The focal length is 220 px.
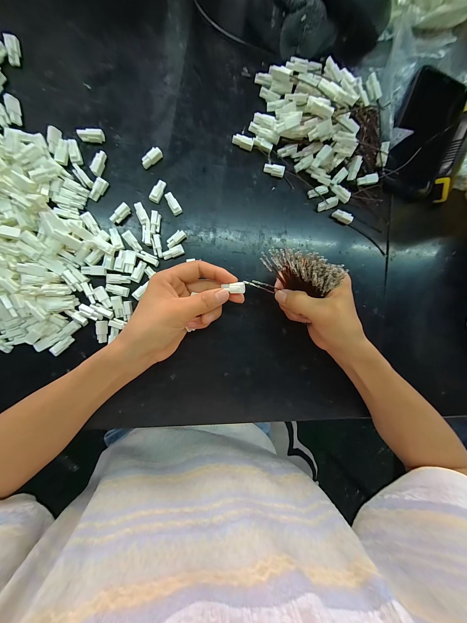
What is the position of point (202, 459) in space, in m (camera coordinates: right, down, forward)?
(-0.038, 0.182, 0.271)

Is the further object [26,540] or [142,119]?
[142,119]

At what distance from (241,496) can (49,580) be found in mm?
157

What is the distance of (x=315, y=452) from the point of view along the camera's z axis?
1.203 meters

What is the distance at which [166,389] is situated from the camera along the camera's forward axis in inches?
10.77

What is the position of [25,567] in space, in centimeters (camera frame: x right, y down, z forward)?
(-15.9, 19.6, 16.7)

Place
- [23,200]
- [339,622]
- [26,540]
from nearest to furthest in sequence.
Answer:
[339,622] < [26,540] < [23,200]

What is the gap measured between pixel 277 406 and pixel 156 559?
185mm

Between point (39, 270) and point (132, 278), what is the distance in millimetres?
89

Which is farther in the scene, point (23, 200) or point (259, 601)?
point (23, 200)

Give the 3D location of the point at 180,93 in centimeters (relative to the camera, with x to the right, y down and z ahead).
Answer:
(-6.2, -25.6, 26.3)

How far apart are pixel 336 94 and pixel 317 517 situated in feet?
1.426

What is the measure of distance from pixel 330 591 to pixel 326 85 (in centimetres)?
45.6

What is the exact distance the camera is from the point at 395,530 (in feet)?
0.705

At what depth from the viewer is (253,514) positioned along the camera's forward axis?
0.683ft

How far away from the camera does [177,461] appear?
27.1 cm

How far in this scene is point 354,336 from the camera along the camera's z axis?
0.745 ft

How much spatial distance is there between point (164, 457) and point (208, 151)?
1.258 ft

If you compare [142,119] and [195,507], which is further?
[142,119]

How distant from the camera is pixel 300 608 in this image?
0.145m

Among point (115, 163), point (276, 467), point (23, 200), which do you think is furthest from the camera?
point (276, 467)

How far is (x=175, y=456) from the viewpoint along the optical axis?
280mm

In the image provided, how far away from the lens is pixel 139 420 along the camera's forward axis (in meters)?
0.270
